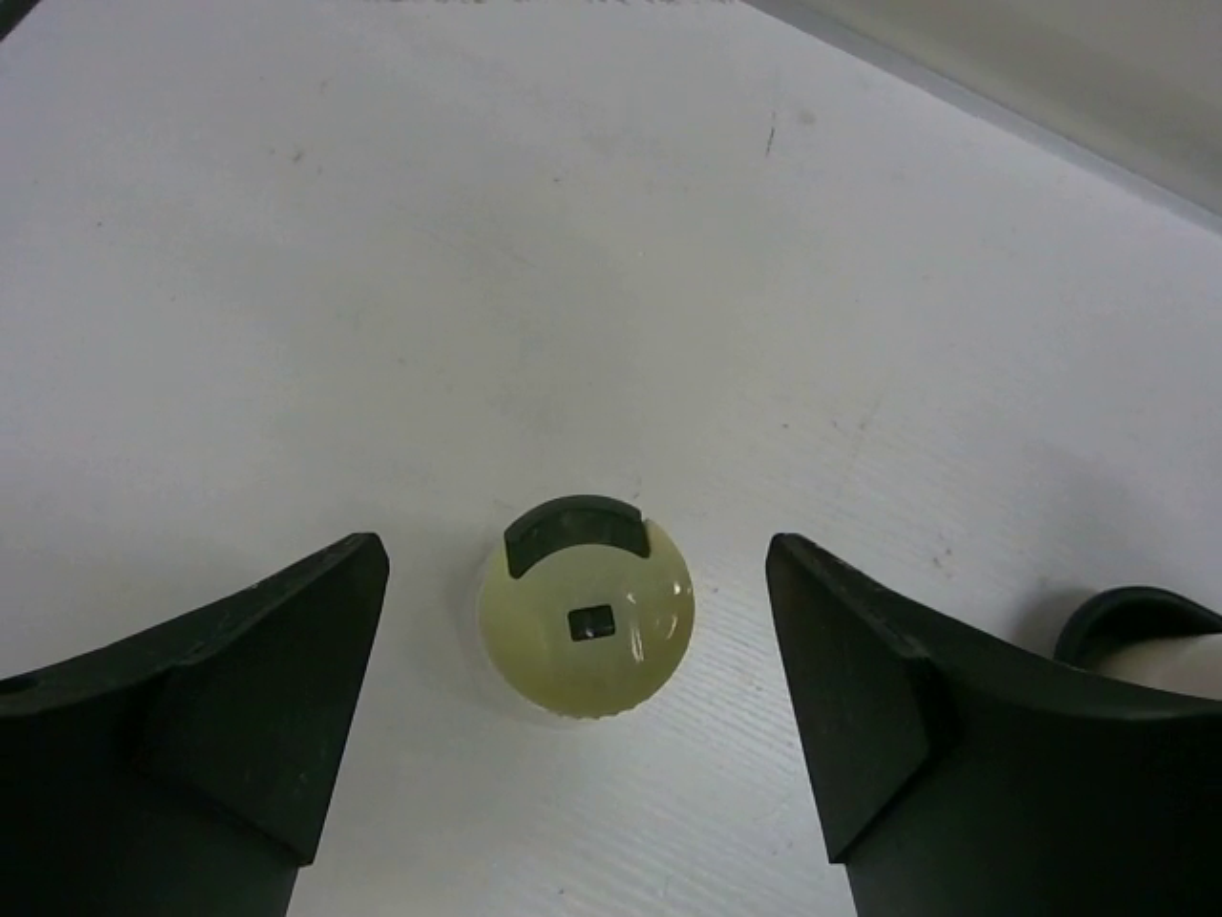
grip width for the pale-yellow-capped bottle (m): 0.046
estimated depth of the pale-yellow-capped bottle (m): 0.156
